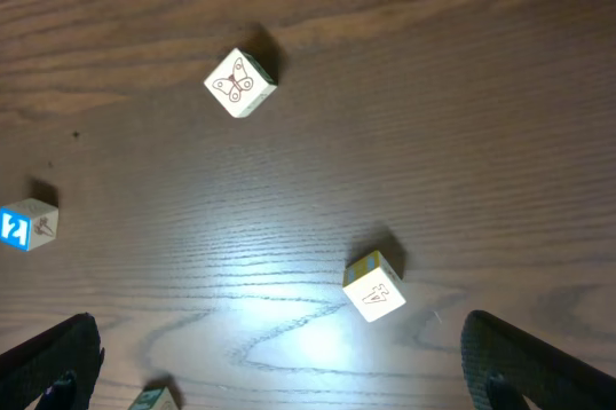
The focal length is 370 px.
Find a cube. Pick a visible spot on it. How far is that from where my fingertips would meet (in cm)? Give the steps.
Where the fingertips would meet: pixel (274, 341), depth ≈ 9.5 cm
Cube: pixel (238, 84), depth ≈ 22.6 cm
Forward = object depth - fingertip depth = 22.6 - 9.5 = 13.1 cm
Right of the fingertips ≈ -2.2 cm
Down from the fingertips ≈ -10.8 cm
Distance = sqrt(forward^2 + right^2 + down^2) = sqrt(13.1^2 + (-2.2)^2 + (-10.8)^2) = 17.1 cm
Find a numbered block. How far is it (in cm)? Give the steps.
Location: (30, 217)
Edges: (28, 199), (28, 250)
Size in the image = 250 - 199 = 51 px
Actual size ≈ 4.3 cm
Distance from the camera = focal length * actual size / size in the image = 370 * 4.3 / 51 = 31.2 cm
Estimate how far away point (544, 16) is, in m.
0.210
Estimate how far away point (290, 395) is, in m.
0.314
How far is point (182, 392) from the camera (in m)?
0.338
